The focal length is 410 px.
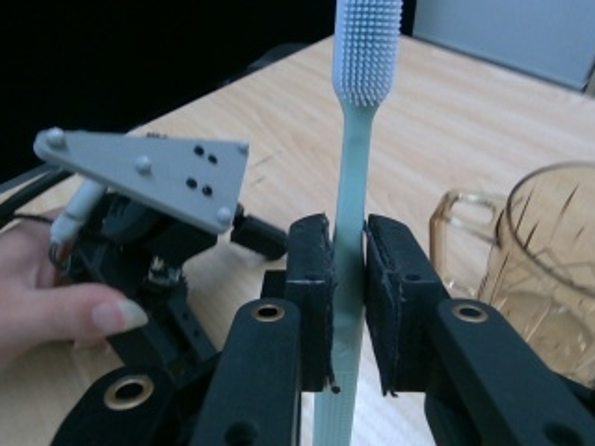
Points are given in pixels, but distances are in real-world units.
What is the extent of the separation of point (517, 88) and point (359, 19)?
40.7 centimetres

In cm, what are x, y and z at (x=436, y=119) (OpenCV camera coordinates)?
(13.6, -10.1, 39.2)

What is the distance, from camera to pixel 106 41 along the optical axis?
115.7cm

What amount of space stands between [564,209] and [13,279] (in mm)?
269

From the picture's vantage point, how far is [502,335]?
63 millimetres

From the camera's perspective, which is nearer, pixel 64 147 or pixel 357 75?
pixel 357 75

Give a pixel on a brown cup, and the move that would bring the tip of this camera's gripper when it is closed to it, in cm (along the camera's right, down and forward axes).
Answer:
(590, 270), offset (14.6, 1.9, 10.0)

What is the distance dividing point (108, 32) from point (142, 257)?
1199 mm

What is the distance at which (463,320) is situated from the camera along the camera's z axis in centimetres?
6.7

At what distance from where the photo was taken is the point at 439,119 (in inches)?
15.40

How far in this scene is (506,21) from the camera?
4.555ft

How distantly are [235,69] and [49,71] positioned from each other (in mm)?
630

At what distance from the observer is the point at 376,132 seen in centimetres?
38.7

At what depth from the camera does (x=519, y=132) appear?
364mm

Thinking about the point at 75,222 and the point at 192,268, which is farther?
the point at 192,268

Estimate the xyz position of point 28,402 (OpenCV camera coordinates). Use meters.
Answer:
(-0.157, 0.105, 0.241)

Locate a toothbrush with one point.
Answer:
(356, 186)

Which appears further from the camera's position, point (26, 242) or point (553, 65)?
point (553, 65)

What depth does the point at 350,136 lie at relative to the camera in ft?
0.314
